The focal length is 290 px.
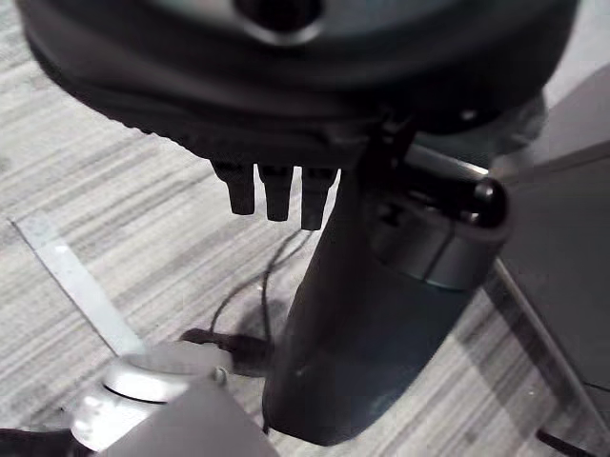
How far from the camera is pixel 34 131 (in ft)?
1.789

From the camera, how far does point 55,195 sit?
1.774 feet

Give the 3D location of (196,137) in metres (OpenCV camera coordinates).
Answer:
(-0.022, -0.021, 0.057)

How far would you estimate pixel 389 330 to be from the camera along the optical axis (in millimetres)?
67

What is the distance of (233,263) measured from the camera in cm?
59.2

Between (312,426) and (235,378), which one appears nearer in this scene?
(312,426)

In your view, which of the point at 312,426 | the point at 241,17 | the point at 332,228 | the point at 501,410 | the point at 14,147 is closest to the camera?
the point at 241,17

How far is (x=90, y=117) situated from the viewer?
1.869ft

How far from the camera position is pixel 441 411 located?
0.650 m

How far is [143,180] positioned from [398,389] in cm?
63.0

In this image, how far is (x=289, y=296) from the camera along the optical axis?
60.8 cm

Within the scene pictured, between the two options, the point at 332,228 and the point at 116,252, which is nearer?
the point at 332,228

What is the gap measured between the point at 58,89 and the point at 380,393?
78.4 centimetres

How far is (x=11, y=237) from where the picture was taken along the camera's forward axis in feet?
1.696

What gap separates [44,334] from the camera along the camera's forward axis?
0.511 m

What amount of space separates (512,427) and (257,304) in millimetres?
687

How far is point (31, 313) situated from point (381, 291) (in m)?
0.689

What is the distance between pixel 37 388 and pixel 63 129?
1.592 feet

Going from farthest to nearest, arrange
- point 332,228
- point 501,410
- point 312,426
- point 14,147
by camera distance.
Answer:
point 501,410, point 14,147, point 312,426, point 332,228

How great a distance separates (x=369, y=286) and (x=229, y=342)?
0.570m

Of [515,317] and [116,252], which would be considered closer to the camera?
[116,252]

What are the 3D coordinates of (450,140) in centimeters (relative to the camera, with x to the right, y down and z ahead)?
(2.6, -1.8, 5.2)

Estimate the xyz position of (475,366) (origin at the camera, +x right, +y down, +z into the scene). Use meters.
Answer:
(0.403, 0.301, 0.678)
